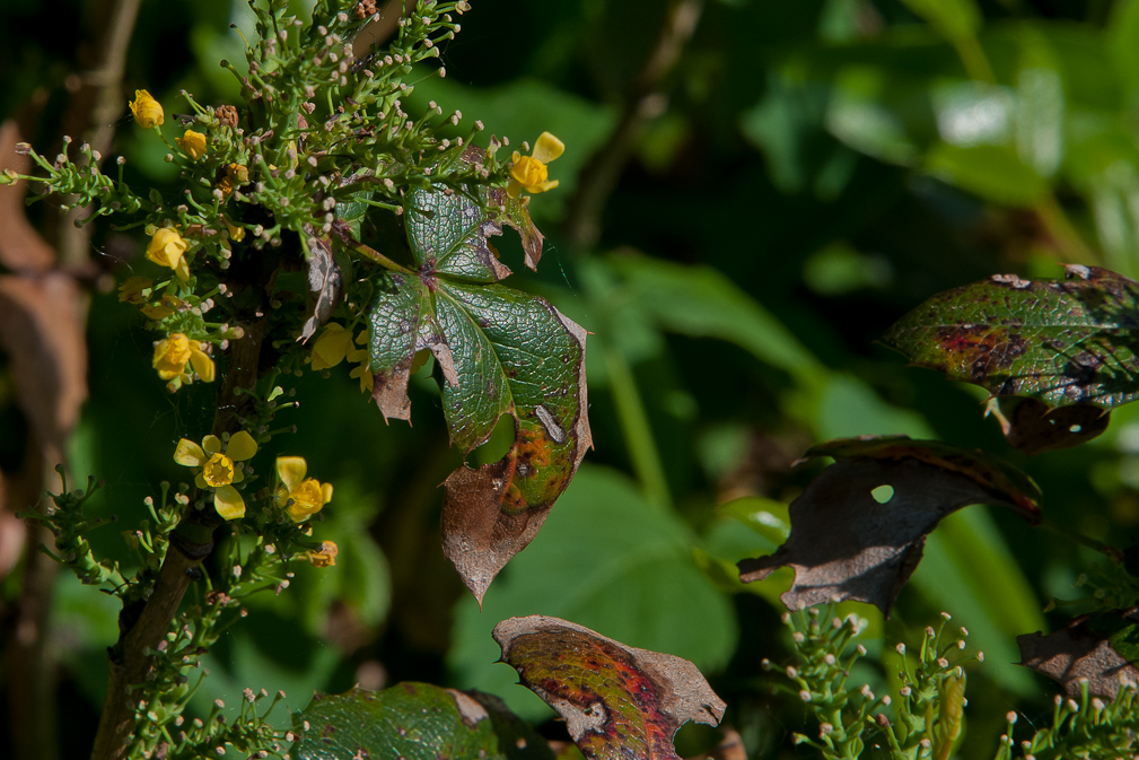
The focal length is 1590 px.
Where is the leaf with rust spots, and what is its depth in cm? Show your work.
Position in the image: (483, 380)
Endpoints: (436, 193), (524, 547)
Span in pixels = √((524 - 436)² + (547 - 193)²) = 365 px
Physical span ≈ 4.5 cm
Distance from the camera = focal length × physical span / span in pixels = 1590 × 4.5 / 365 = 19.6 cm
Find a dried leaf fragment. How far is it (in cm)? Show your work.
Position in the image: (882, 517)
Endpoints: (742, 581), (998, 460)
Span in pixels = √((998 - 742)² + (581 - 460)²) = 283 px
Physical span ≈ 4.0 cm
Distance from the camera = focal length × physical span / span in pixels = 1590 × 4.0 / 283 = 22.5 cm
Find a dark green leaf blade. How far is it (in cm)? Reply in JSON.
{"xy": [1057, 338], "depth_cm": 21.4}
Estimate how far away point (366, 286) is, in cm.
19.1
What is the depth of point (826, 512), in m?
0.228
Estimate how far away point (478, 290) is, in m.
0.197
